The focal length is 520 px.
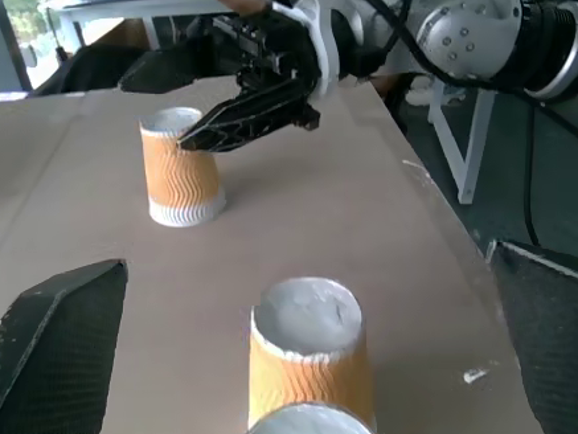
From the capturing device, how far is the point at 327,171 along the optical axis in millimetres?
510

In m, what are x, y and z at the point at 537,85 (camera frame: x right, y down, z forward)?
(0.166, -0.088, 0.360)

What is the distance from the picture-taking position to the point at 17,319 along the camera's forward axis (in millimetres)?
68

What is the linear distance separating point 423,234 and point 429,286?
0.061 m

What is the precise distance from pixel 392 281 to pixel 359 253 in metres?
0.039

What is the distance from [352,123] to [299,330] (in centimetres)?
42.5

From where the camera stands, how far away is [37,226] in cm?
45.3

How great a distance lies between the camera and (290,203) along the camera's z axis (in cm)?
46.6

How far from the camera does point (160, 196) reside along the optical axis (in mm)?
431

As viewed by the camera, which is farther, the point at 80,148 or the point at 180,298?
the point at 80,148

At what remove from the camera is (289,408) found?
0.159 m

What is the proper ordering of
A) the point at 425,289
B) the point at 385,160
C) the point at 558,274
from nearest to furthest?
the point at 558,274 < the point at 425,289 < the point at 385,160

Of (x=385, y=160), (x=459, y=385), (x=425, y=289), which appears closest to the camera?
(x=459, y=385)

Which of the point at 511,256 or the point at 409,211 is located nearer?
the point at 511,256

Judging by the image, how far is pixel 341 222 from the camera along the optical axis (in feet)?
1.439

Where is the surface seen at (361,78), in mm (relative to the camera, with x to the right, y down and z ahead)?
(49, -94, 362)

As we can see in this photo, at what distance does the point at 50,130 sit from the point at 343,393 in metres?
0.555

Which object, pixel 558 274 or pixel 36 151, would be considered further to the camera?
pixel 36 151

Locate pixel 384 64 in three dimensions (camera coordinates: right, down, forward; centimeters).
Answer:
(6.3, -10.2, 35.8)

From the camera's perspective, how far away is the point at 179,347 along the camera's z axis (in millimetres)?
333

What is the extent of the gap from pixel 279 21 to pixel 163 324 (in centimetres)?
21.0

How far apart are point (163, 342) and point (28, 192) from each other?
26.5cm

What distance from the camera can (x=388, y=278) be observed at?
38.0 cm
